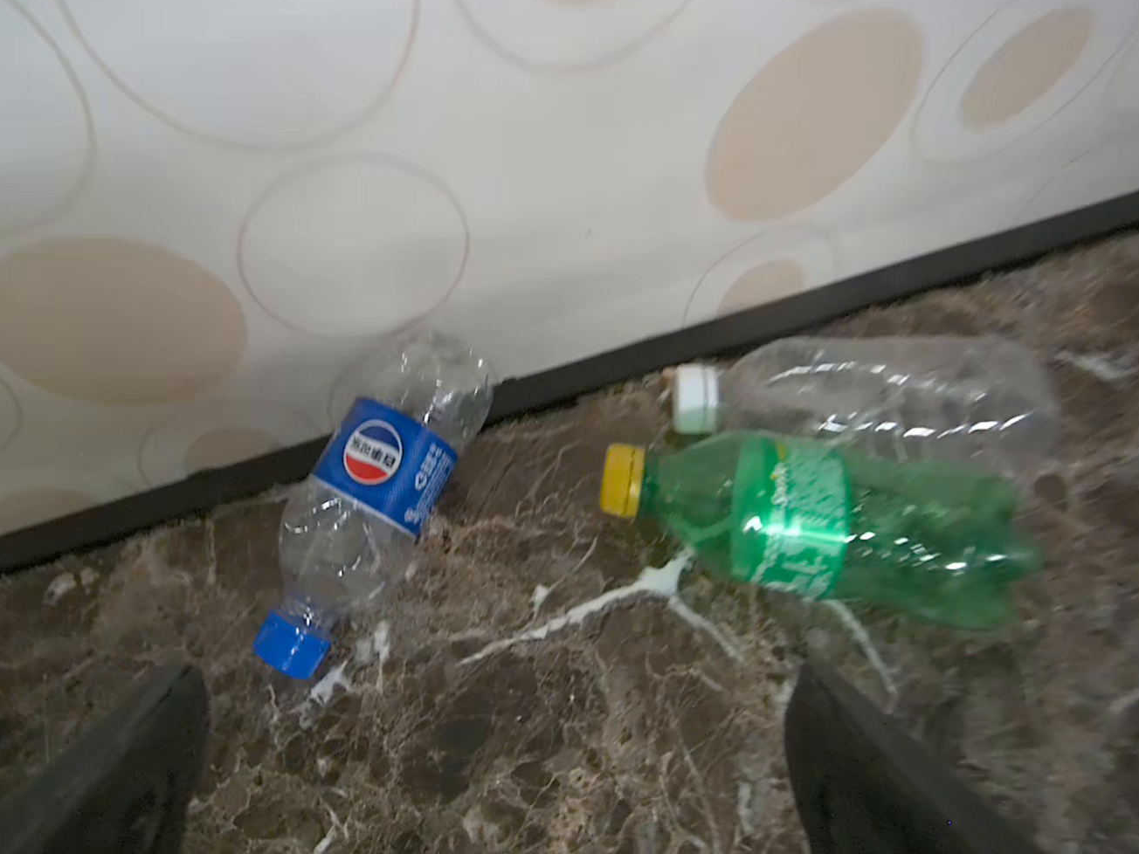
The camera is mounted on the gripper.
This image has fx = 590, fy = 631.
Prompt: Is the Pepsi-labelled bottle at [354, 519] less than 0.03 metres wide?
[1] Yes
[2] No
Response: 2

Prompt: How do I get the yellow cap at [621, 476] to the location of the green bottle at [808, 519]? Answer in camera directions: left/right, up/down, forward/back.
[1] left: 0.065 metres / down: 0.010 metres / back: 0.033 metres
[2] right: 0.065 metres / down: 0.010 metres / back: 0.033 metres
Response: 2

Prompt: Which horizontal direction should the Pepsi-labelled bottle at [354, 519] be moved so that it is in the centre of the image, not off to one side?
[1] right
[2] left
Response: 1

